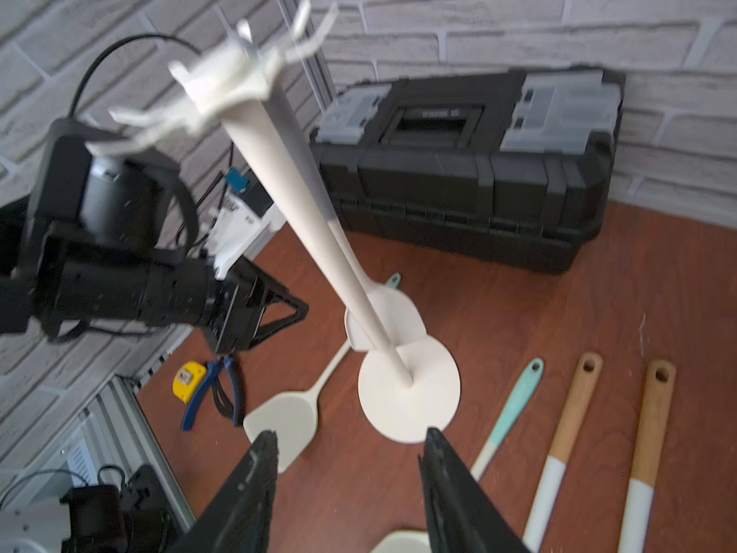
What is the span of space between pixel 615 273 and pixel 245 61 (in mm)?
504

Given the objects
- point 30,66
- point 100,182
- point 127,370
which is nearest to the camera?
point 100,182

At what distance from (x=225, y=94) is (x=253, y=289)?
193mm

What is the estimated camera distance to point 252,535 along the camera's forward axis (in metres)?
0.07

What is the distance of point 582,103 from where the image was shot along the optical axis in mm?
358

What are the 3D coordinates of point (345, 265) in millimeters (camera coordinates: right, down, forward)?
(-17, -7, 222)

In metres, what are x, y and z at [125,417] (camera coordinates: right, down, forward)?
(-0.442, 0.239, 0.540)

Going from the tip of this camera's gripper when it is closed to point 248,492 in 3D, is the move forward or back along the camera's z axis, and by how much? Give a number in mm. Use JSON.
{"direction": "back", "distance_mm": 27}

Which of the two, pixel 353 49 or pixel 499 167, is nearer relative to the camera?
pixel 499 167

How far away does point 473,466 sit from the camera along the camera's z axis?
36.5 centimetres

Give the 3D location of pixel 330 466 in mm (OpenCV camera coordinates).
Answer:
(-52, 234, 411)

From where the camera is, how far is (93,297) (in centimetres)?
20.7

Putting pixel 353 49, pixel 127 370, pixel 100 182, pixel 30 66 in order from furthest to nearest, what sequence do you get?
pixel 127 370 → pixel 353 49 → pixel 30 66 → pixel 100 182

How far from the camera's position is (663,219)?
46.0cm

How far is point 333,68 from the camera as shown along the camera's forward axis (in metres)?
0.63

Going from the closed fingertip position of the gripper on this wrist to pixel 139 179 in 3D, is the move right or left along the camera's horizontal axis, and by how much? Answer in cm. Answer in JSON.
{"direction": "left", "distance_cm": 14.0}

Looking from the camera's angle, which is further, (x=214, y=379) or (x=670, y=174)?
(x=214, y=379)

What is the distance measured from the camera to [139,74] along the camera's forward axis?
1.531 feet

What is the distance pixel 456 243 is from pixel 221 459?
46.6 centimetres

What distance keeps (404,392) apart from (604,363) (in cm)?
24.1

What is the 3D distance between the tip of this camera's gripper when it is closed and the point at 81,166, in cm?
21.1

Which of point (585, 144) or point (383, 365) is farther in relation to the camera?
point (383, 365)

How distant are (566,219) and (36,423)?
890 millimetres

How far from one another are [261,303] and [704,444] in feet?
1.50

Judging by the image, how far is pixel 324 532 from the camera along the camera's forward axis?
0.38 metres

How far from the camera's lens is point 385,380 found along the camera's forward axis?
0.44 m

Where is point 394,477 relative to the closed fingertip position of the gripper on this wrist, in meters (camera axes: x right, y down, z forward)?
(0.035, 0.180, 0.290)
